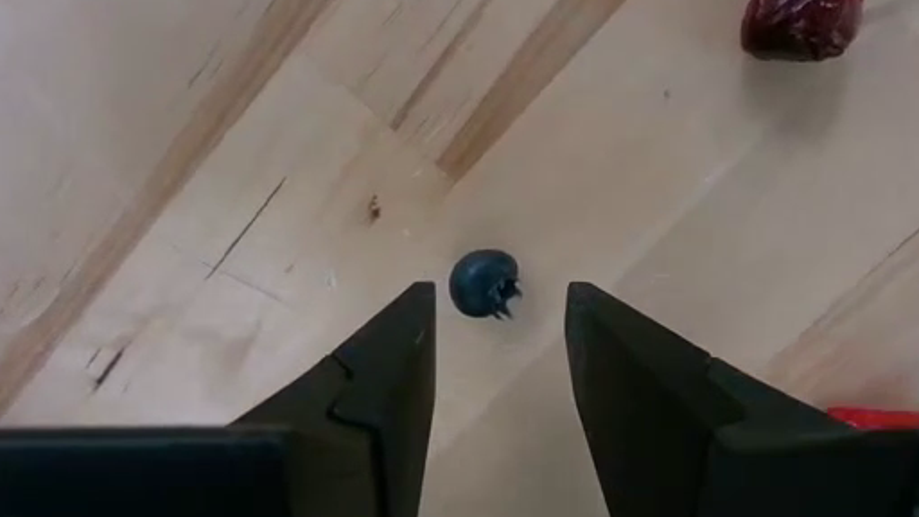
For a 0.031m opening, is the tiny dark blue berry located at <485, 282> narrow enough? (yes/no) Yes.
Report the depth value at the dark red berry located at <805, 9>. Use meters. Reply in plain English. About 0.104m.
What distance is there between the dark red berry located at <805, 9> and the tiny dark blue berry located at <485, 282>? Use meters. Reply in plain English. It's about 0.079m.
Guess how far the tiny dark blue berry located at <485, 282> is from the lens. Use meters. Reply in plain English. 0.123m from the camera.
